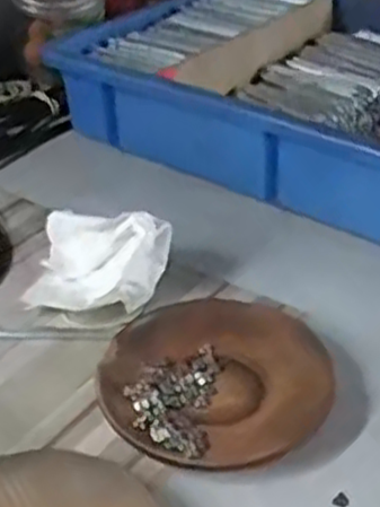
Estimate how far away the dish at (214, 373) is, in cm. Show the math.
Edges: (96, 384), (335, 384)
Real size ≈ 12.2 cm
Size in the image = 335 - 96 = 239 px
Focal length ≈ 800 px
Depth = focal length · real size / size in the image = 800 · 12.2 / 239 = 40.8 cm
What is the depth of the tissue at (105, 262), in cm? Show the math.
Edges: (20, 299), (171, 227)
Real size ≈ 10.0 cm
Size in the image = √((171 - 20)² + (299 - 227)²) = 167 px
Depth = focal length · real size / size in the image = 800 · 10.0 / 167 = 47.9 cm
